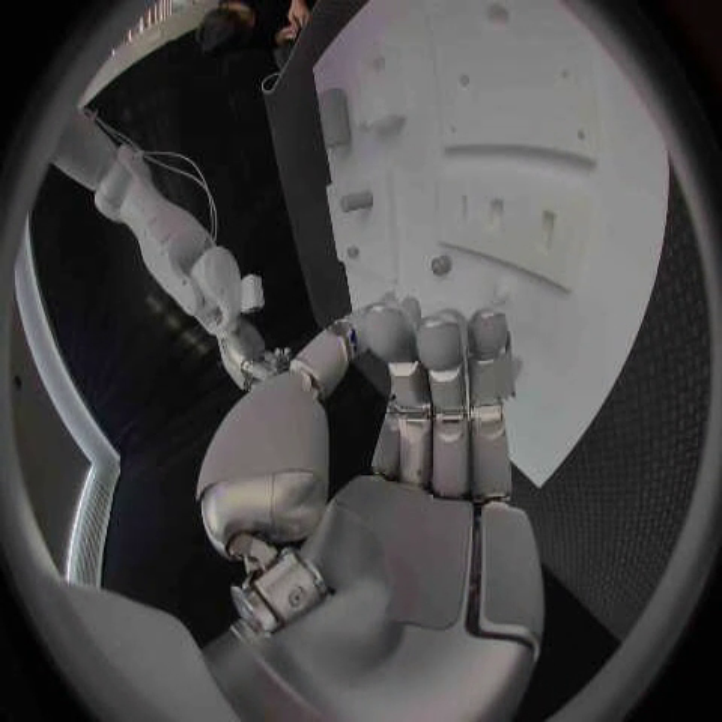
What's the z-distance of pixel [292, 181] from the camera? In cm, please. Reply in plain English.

Looks like 42.6 centimeters.

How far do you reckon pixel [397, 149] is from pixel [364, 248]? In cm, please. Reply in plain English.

About 11.6 centimeters.

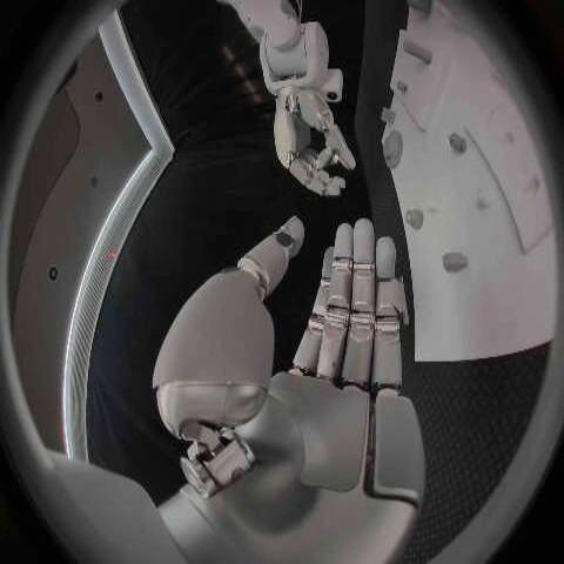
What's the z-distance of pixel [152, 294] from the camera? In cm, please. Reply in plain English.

Looks like 80.3 centimeters.

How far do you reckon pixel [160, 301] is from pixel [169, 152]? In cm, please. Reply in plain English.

About 148.4 centimeters.

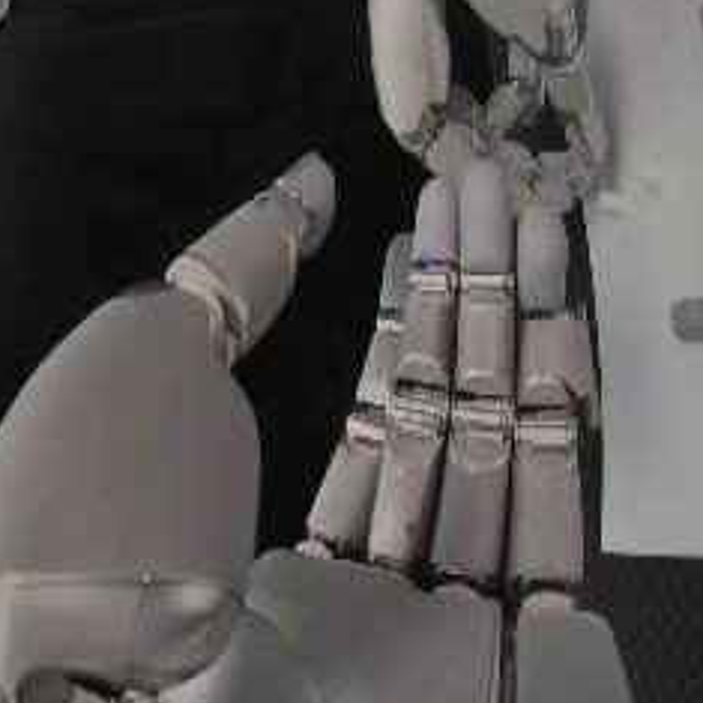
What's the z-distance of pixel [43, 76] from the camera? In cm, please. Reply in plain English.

Looks like 98.9 centimeters.

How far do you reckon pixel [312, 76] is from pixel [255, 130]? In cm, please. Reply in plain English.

About 20.2 centimeters.

